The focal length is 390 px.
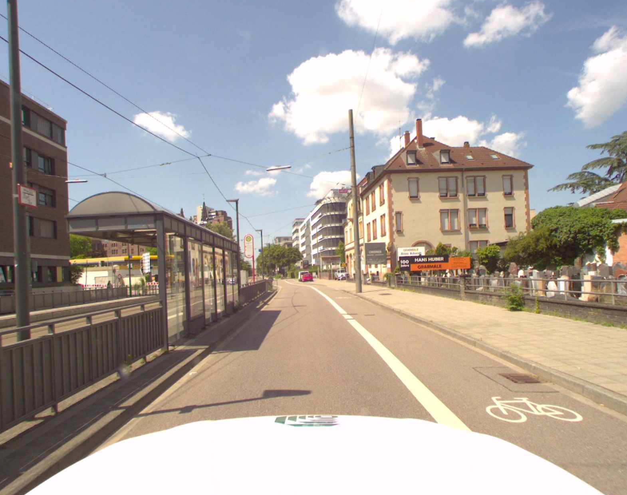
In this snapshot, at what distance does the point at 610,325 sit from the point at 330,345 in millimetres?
5934

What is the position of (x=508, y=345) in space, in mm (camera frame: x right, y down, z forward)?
(3557, 1786, 7099)

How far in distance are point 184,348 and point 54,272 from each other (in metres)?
35.1

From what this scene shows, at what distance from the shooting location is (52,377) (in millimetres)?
3875

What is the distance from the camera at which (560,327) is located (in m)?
8.45

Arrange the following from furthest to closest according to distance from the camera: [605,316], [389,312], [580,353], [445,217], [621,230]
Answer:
[445,217]
[621,230]
[389,312]
[605,316]
[580,353]

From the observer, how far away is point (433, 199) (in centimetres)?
4034

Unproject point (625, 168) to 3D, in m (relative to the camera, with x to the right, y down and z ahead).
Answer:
(55.65, -13.78, 71.96)

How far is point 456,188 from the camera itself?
131 ft

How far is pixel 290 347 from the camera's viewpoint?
7.84 meters

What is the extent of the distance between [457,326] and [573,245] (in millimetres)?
20682

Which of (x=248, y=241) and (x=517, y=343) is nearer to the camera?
(x=517, y=343)

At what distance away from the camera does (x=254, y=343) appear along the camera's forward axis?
8414 millimetres

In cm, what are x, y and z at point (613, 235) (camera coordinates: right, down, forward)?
(1701, -63, 2263)

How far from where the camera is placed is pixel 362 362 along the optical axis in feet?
21.1

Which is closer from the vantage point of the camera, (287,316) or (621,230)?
(287,316)

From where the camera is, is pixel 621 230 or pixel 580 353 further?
pixel 621 230

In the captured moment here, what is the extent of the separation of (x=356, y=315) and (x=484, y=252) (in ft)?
58.3

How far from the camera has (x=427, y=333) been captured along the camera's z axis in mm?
9127

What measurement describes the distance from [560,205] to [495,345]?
2500 cm

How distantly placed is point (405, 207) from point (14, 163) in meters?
38.3

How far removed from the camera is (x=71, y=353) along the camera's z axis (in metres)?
4.25

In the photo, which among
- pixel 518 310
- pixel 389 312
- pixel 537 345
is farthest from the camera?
pixel 389 312
